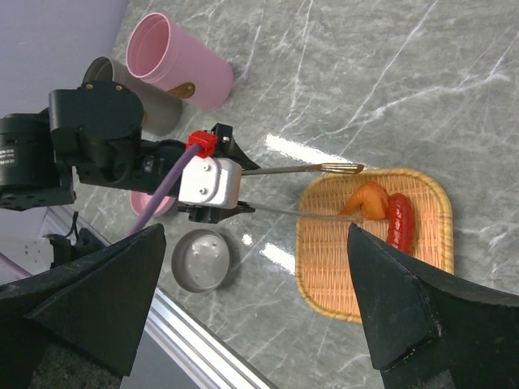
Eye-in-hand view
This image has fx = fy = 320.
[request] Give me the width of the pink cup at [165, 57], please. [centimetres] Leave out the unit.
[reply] 10.0
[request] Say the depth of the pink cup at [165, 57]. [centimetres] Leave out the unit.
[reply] 47.4
